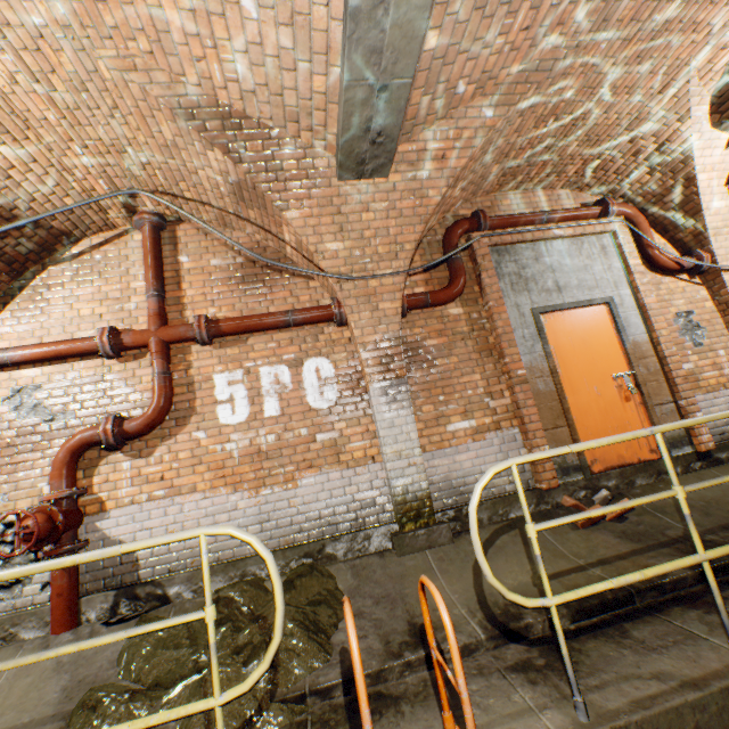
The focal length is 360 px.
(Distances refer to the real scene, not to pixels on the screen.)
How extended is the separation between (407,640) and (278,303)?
365cm

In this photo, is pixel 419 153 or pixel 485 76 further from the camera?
pixel 419 153

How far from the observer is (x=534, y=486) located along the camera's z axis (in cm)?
439

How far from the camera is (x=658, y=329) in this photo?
495 centimetres

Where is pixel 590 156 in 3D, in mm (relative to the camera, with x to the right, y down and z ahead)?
(3063, -2816, 4938)

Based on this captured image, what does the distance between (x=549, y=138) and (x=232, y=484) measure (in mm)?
5582

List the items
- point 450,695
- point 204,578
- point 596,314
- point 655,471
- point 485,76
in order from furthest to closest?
point 596,314 → point 655,471 → point 485,76 → point 450,695 → point 204,578

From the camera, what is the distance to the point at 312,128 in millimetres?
3391

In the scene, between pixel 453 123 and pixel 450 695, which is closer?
pixel 450 695

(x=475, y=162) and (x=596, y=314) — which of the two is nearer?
(x=475, y=162)

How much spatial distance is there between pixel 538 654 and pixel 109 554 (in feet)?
8.84

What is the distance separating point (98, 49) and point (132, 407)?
10.4 feet

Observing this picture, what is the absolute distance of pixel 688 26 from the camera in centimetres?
343

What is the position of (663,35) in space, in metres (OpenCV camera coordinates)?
(2.86, -3.14, 3.49)

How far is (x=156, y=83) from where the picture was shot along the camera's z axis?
9.71 feet

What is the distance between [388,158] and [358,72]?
3.16 ft

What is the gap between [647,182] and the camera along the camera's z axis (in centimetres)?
513

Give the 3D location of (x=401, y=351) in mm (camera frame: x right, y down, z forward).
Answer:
(443, -157, 4359)

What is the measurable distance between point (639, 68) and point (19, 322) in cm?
726

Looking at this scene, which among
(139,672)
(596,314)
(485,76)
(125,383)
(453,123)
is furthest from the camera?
(596,314)

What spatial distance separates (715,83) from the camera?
3986 mm

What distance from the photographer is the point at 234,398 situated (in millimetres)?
4215

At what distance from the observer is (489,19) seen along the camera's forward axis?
2.87 metres
